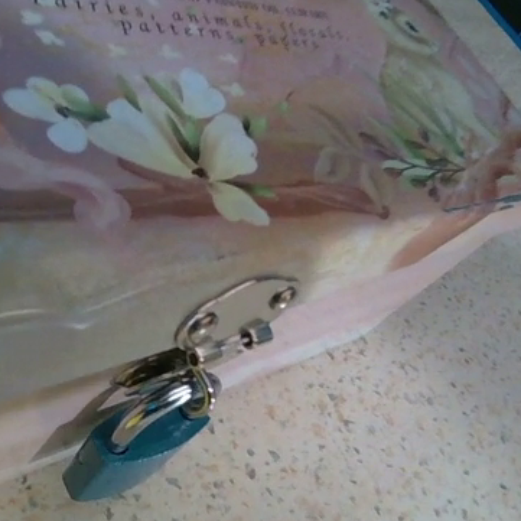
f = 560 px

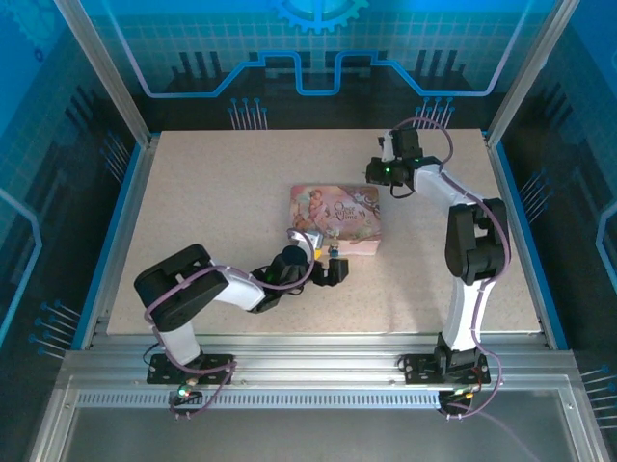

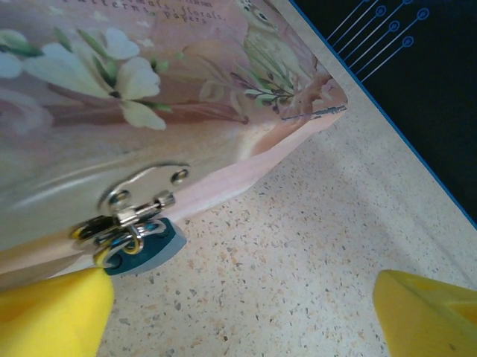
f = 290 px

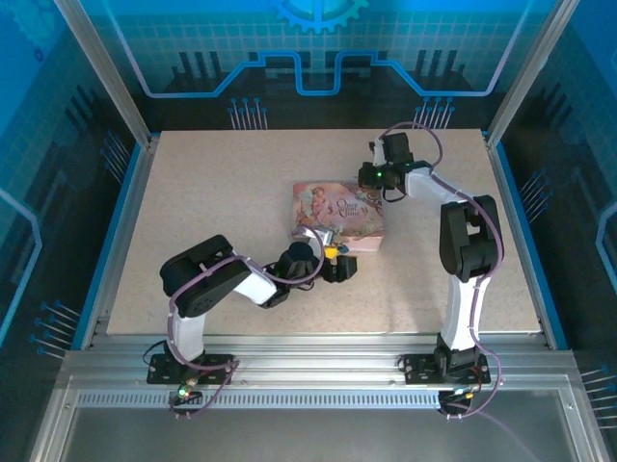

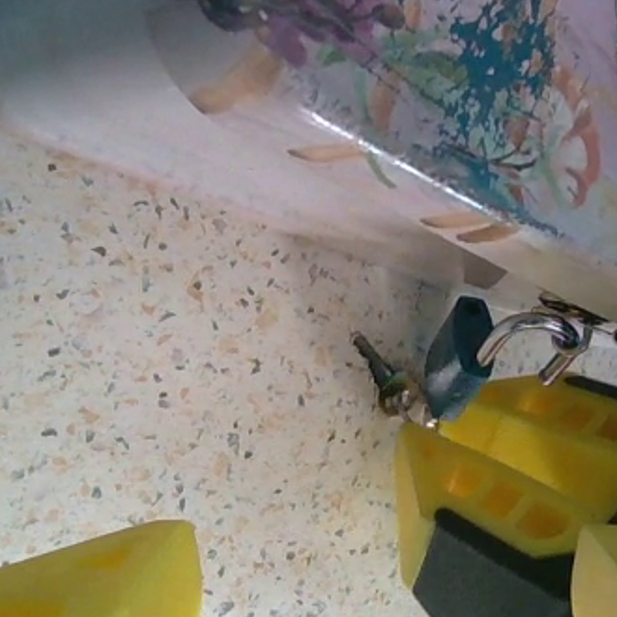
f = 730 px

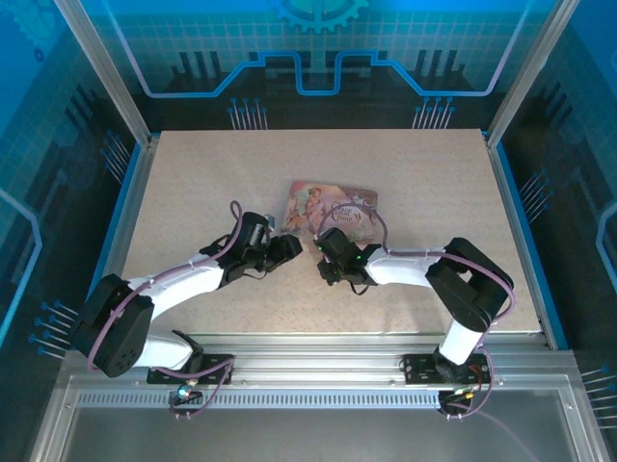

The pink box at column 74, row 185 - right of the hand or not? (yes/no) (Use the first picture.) No.
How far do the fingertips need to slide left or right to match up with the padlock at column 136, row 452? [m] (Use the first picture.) Left by 0.022 metres.
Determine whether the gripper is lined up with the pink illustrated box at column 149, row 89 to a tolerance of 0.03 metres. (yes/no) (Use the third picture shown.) No.
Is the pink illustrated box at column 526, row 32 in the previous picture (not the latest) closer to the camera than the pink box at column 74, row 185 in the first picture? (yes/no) No.
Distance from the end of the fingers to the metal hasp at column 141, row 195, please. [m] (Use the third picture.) 0.046 metres.
